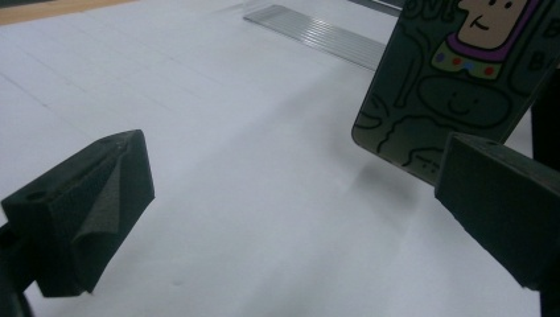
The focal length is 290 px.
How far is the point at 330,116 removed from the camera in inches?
10.54

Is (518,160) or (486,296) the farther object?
(486,296)

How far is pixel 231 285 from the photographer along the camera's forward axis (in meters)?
0.147

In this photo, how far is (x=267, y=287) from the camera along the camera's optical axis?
0.487 ft

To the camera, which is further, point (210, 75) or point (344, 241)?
point (210, 75)

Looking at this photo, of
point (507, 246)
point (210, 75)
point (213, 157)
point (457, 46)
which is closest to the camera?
point (507, 246)

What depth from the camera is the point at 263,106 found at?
26.4 cm

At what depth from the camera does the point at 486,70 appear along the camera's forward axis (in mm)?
150

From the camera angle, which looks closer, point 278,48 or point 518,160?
point 518,160

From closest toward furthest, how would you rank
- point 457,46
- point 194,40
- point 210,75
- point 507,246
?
point 507,246, point 457,46, point 210,75, point 194,40

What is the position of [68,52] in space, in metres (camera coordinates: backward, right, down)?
(-0.278, -0.208, -0.104)

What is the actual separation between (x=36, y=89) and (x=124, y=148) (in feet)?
0.755

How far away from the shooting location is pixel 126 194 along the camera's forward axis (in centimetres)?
7.4

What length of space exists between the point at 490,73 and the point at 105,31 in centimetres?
36.5

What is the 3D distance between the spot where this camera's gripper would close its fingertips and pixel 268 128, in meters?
0.136

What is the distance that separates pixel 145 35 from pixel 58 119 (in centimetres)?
16.3

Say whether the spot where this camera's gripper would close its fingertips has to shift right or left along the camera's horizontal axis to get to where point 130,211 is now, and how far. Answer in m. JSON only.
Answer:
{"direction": "left", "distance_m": 0.044}

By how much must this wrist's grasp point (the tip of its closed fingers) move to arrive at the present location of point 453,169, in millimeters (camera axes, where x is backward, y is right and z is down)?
(24, 46, 8)

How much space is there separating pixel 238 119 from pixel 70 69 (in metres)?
0.162

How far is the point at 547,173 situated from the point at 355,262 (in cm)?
11.7

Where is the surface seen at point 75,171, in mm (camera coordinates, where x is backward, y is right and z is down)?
(-61, -44, 3)

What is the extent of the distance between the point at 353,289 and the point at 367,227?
0.144 ft

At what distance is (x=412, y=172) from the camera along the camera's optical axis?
7.09 inches

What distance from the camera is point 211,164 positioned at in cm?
20.3

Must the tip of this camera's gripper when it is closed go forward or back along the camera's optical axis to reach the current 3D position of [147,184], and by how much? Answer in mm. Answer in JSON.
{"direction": "back", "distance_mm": 24}

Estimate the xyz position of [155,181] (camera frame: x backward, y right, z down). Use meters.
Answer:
(-0.186, -0.081, 0.015)

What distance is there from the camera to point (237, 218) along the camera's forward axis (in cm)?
17.5
